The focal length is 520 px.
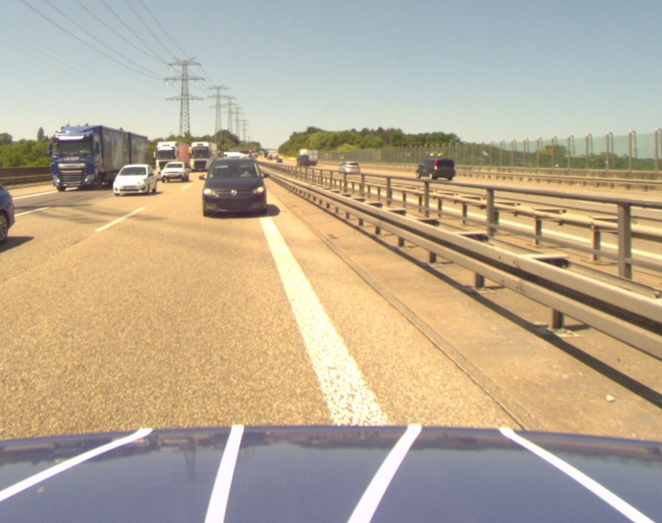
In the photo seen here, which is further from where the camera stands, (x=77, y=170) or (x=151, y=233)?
(x=77, y=170)

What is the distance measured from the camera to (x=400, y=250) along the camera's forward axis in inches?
323

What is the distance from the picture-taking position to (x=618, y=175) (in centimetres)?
3637

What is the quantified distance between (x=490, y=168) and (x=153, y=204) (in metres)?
40.9

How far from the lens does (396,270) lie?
25.0 ft

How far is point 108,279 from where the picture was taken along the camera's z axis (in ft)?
23.7

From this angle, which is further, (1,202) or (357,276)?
(1,202)

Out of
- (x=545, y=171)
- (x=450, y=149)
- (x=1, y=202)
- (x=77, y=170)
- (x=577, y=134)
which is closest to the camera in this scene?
(x=1, y=202)

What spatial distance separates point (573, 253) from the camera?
31.2 ft

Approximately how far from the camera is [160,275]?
750 cm

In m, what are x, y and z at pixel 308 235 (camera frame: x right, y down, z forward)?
(-0.59, -0.55, 11.28)

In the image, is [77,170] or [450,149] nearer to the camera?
[77,170]

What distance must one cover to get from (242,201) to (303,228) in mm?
2066

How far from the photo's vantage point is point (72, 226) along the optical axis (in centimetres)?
1293

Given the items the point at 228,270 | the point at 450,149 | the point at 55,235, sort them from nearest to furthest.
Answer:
the point at 228,270 → the point at 55,235 → the point at 450,149

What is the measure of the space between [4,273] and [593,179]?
36.8 meters

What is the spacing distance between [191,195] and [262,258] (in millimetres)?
15927

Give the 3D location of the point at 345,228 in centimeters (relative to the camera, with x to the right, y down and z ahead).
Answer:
(19, -74, 1182)

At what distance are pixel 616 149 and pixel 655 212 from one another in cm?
1948

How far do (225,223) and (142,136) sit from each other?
3251 centimetres

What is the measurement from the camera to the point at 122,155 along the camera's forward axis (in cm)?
3418

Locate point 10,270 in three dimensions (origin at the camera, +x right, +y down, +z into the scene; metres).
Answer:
(-5.09, 0.22, 7.63)

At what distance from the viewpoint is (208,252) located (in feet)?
30.7
